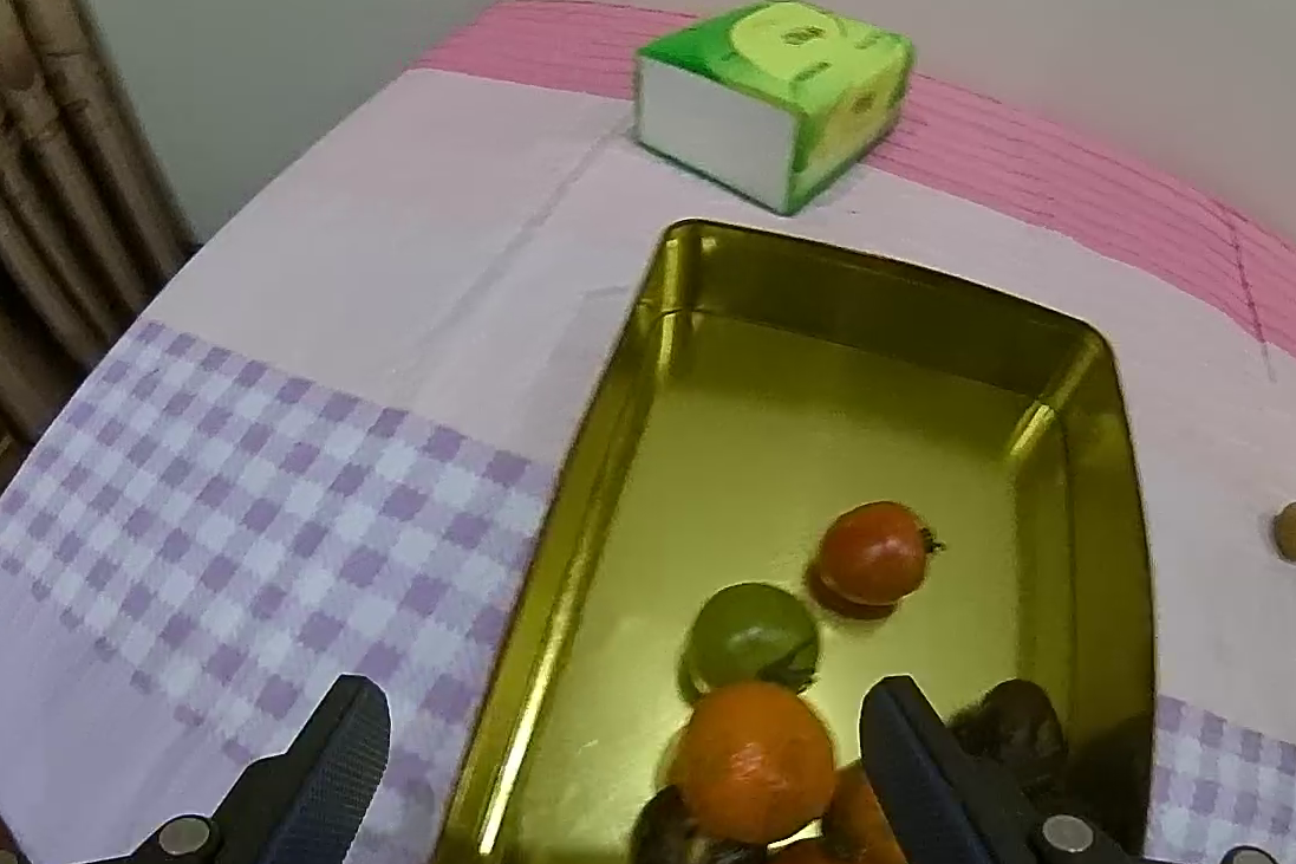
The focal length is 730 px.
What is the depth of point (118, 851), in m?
0.18
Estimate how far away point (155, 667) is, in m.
0.21
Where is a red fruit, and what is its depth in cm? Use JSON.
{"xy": [874, 554], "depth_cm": 20.9}
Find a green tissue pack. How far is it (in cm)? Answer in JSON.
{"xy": [777, 97], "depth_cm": 28.4}
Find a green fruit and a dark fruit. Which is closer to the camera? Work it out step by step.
Green fruit: at (754, 641), depth ≈ 18.9 cm
Dark fruit: at (689, 853), depth ≈ 16.9 cm
Depths: 16.9 < 18.9
Closer: dark fruit
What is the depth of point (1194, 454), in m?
0.26
